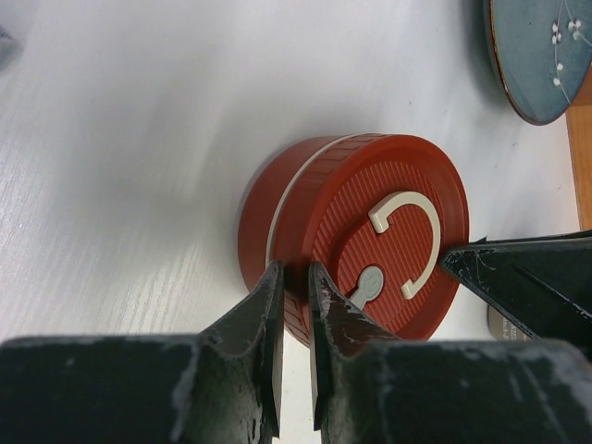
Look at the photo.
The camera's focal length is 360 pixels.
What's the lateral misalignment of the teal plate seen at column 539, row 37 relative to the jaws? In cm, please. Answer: right by 22.3
